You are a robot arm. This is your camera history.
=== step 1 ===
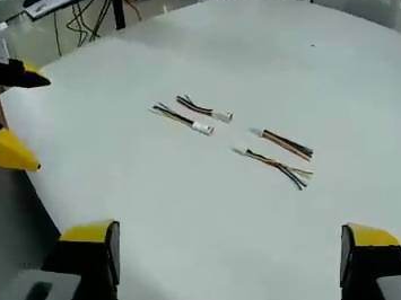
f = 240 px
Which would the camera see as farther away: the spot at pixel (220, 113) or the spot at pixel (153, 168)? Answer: The spot at pixel (220, 113)
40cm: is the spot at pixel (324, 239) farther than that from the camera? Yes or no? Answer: No
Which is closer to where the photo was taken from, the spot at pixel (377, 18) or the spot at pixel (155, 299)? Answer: The spot at pixel (155, 299)
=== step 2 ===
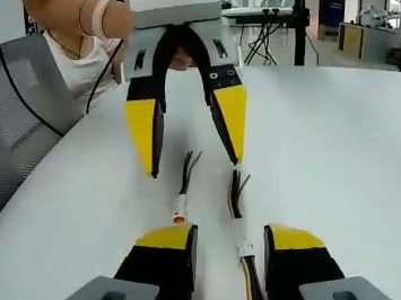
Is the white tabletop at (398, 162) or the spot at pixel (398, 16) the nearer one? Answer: The white tabletop at (398, 162)
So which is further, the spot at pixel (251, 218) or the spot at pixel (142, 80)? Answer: The spot at pixel (251, 218)
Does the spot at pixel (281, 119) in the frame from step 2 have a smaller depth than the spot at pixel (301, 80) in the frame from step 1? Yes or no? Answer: Yes
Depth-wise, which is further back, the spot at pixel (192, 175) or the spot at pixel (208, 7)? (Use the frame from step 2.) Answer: The spot at pixel (192, 175)
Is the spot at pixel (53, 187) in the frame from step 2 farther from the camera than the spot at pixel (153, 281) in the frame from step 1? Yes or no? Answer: Yes
